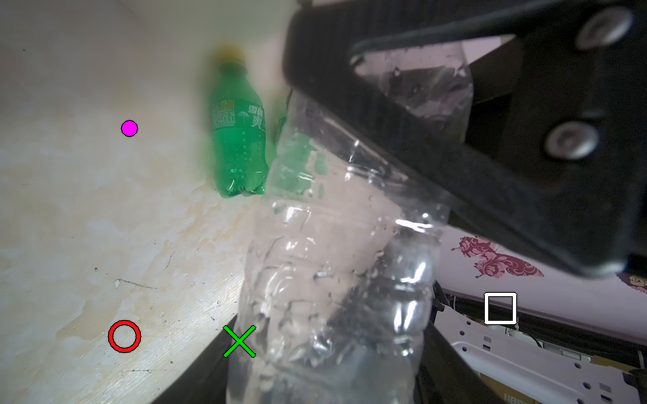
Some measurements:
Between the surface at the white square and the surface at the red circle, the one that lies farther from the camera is the surface at the white square.
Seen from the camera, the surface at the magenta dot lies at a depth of 0.225 m.
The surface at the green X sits 0.063 m from the camera.
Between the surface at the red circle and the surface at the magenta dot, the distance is 0.189 m.
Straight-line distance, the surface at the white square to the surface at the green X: 0.773 m.
